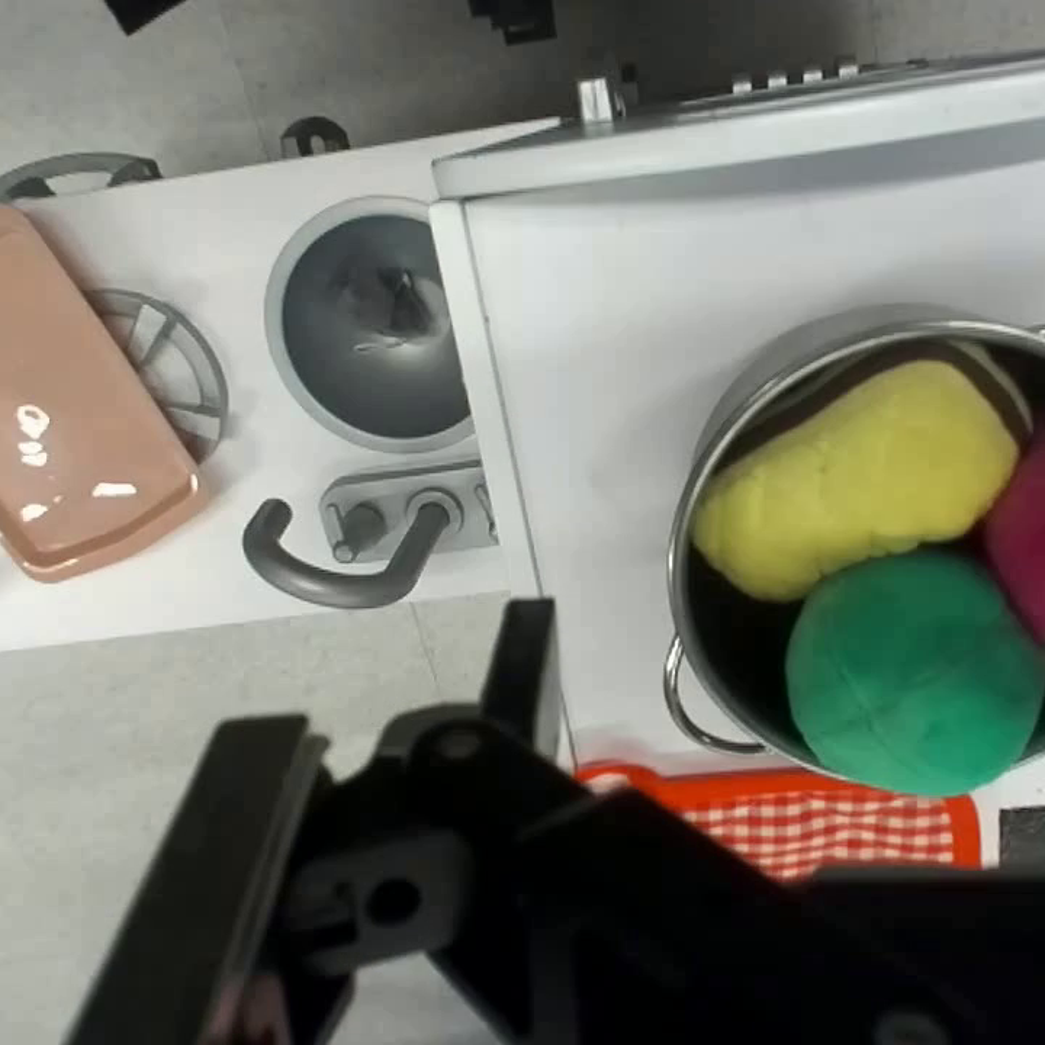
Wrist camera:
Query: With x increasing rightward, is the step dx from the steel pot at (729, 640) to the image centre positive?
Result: no
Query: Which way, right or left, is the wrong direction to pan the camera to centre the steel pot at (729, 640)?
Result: left
